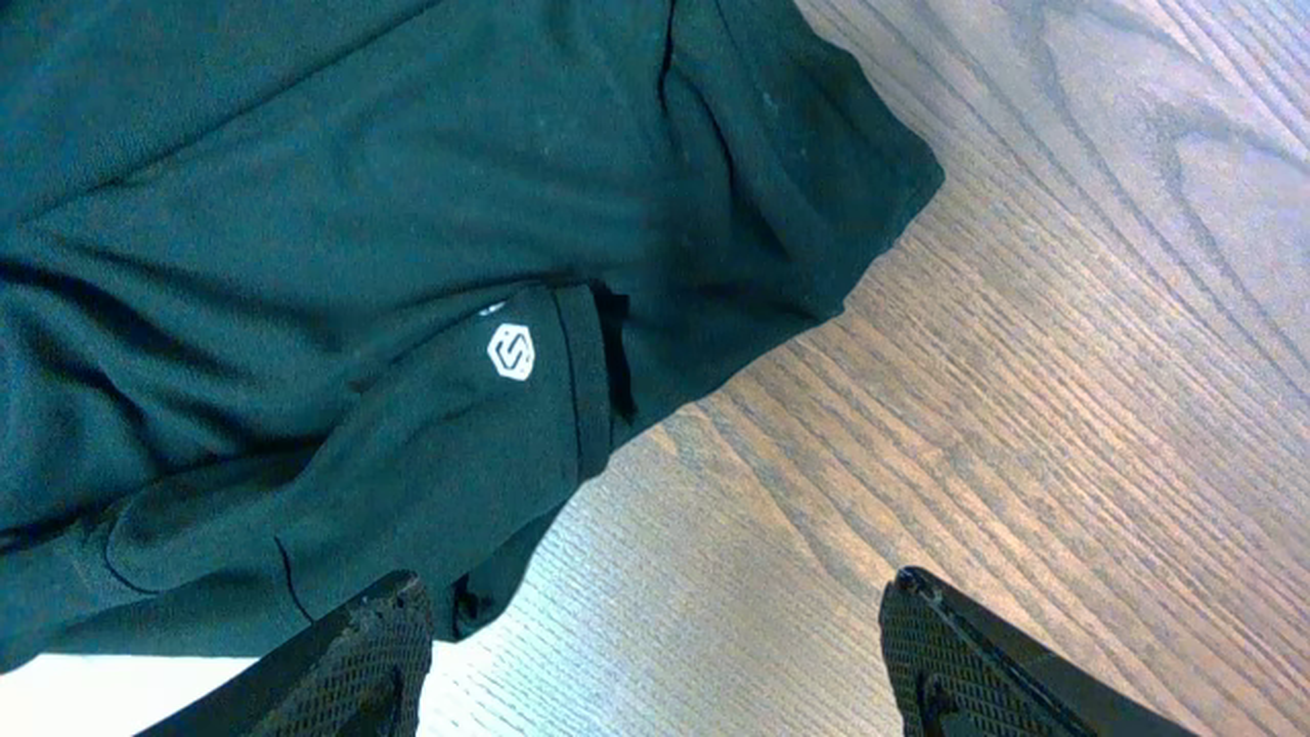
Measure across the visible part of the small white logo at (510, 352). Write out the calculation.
Physical size ≈ 1.8 cm
Edges: (510, 324), (510, 377)
Size in the image = 377 − 324 = 53 px
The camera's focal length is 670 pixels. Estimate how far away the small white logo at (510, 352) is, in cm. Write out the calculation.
Distance = focal length × physical size / size in the image = 670 × 1.8 / 53 = 22.8 cm
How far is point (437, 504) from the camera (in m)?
0.23
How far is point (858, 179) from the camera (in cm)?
26.8
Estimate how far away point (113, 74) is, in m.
0.24
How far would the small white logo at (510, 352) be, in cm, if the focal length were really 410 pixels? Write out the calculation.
Distance = focal length × physical size / size in the image = 410 × 1.8 / 53 = 13.9 cm
